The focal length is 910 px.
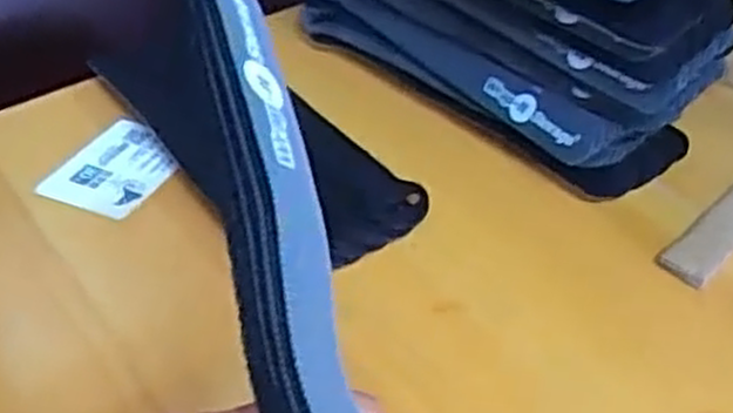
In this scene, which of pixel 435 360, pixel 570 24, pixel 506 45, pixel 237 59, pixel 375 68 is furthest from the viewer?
pixel 375 68

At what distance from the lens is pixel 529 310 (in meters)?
0.34

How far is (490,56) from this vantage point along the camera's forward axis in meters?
0.42

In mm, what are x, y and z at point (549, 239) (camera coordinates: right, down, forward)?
(76, 14, 370)

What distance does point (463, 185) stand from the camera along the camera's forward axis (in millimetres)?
406

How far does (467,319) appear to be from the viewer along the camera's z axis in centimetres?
34.1

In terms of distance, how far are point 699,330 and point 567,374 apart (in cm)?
5.6

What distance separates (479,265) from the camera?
1.186 feet

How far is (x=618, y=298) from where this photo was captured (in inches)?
13.43

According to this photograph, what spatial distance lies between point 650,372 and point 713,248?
6.8cm

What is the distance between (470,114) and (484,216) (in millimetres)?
63

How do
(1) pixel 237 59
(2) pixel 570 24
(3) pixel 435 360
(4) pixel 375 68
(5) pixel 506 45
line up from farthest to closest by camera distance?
(4) pixel 375 68
(5) pixel 506 45
(2) pixel 570 24
(3) pixel 435 360
(1) pixel 237 59

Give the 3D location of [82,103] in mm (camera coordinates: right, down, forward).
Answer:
(-141, -51, 483)

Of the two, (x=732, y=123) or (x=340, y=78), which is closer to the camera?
(x=732, y=123)

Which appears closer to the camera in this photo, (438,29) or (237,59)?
(237,59)

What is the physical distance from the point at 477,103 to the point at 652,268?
0.389 feet

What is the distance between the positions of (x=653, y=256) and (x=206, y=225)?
0.19 metres

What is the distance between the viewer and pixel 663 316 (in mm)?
333

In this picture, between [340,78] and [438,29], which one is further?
[340,78]

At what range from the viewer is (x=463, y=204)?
1.298 feet

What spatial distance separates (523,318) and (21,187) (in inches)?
9.36

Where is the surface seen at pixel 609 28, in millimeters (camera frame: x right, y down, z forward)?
(95, -70, 348)

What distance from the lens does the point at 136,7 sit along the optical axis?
0.65 m
